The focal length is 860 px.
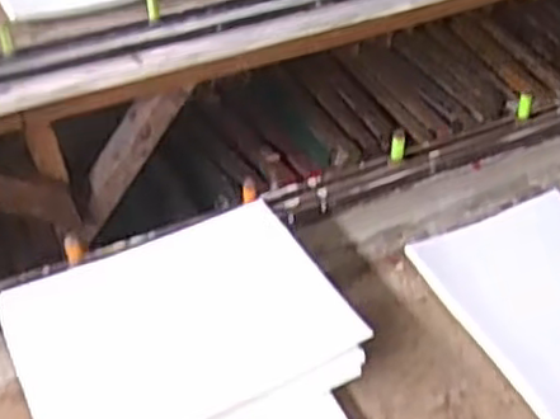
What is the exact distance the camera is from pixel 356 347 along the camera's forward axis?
0.788 metres

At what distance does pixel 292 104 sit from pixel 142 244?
807mm

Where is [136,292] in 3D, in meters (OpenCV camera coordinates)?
(-0.137, 0.081, 0.868)

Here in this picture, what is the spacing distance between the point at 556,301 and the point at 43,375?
19.42 inches

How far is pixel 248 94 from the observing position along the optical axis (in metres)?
1.677

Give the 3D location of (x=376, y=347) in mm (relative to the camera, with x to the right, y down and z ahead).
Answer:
(95, 136, 849)

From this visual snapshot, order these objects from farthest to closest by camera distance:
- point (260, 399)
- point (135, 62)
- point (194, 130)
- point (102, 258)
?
1. point (194, 130)
2. point (135, 62)
3. point (102, 258)
4. point (260, 399)

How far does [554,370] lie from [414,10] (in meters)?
0.642

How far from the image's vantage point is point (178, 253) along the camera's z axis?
2.900 feet

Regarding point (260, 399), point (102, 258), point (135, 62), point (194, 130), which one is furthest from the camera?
point (194, 130)

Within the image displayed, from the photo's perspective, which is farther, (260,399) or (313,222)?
(313,222)

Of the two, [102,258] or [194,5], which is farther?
[194,5]

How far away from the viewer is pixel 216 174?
157.4 centimetres

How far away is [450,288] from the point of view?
86.0 cm

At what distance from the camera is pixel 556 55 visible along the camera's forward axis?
174.5cm

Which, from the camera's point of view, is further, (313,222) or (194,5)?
(194,5)

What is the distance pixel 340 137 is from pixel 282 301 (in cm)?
78.0

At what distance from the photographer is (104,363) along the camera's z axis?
82.9 centimetres

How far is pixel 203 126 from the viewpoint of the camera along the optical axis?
163.3cm

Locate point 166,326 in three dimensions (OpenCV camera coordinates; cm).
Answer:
(-10.6, 11.2, 84.9)

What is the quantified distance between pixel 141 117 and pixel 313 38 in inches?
10.52

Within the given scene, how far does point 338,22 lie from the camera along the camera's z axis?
1.203m

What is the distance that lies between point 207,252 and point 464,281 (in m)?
0.260
